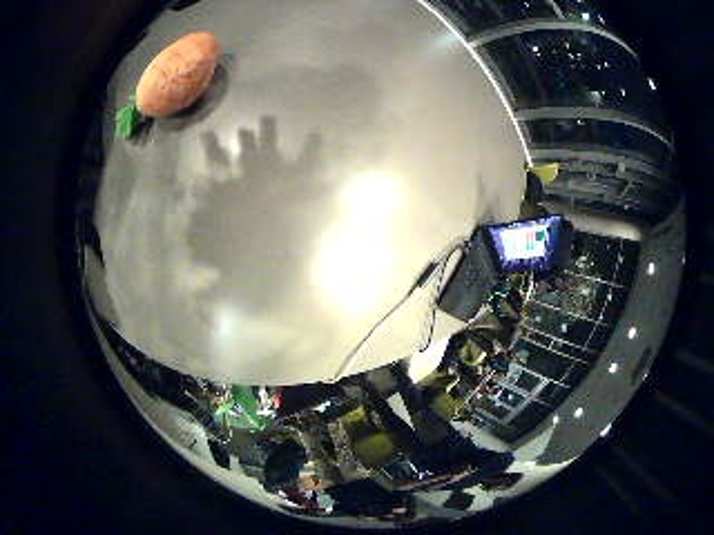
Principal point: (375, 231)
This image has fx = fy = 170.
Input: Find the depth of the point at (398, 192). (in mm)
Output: Roughly 268 mm from the viewpoint.
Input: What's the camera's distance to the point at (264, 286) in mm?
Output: Looks like 176 mm.
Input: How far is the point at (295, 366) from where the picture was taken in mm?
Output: 208 mm or so.
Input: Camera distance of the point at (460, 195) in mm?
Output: Maybe 372 mm.
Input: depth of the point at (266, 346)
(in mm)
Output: Depth: 180 mm.
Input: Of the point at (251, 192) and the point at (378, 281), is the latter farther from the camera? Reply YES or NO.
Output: YES
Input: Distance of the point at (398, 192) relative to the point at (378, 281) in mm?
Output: Around 153 mm, point to point.
